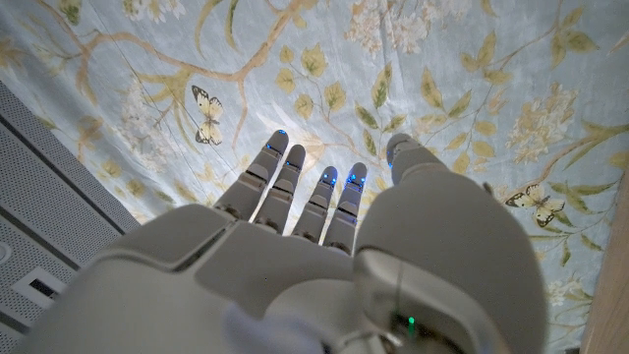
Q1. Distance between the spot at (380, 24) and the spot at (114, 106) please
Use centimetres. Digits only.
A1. 41.4

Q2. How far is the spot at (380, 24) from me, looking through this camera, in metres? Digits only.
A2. 0.254

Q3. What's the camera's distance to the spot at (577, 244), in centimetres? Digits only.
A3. 36.6

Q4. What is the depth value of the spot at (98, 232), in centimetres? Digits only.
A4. 98.7

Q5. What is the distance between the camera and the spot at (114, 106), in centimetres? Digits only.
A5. 34.9

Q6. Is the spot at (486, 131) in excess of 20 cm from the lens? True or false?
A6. true

